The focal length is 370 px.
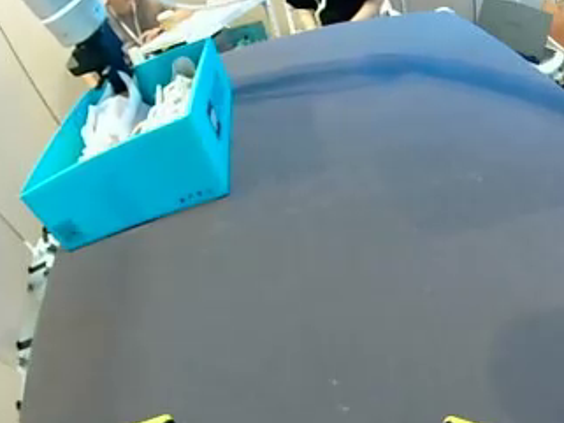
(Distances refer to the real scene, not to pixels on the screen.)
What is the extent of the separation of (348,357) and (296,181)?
262mm

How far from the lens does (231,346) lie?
35.8cm

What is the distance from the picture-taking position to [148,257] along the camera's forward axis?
1.597 ft

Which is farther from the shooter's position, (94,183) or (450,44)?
(450,44)

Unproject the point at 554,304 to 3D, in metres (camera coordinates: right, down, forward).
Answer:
(0.271, 0.081, 0.290)

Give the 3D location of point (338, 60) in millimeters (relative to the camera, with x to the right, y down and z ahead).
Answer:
(117, -341, 775)

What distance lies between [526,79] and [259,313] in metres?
0.660

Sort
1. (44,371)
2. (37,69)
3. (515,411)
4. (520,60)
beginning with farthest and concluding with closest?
1. (37,69)
2. (520,60)
3. (44,371)
4. (515,411)

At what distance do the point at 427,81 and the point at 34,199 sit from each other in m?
0.688

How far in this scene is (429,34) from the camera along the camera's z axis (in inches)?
31.83

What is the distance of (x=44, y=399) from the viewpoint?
1.213 feet

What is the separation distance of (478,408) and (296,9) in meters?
1.802

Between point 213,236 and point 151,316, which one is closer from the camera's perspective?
point 151,316

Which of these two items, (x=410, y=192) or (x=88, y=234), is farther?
(x=88, y=234)

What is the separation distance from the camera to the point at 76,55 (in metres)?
0.567

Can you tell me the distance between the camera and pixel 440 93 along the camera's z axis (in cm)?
59.1

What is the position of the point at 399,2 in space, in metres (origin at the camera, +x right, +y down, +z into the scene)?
(0.625, -1.228, 1.812)

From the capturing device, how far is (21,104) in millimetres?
1847

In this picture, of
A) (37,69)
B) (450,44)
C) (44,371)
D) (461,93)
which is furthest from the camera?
(37,69)

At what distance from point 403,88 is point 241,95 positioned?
324 mm

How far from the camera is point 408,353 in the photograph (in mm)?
304

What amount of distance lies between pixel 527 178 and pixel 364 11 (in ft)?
4.475

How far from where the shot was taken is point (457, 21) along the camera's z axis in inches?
33.70
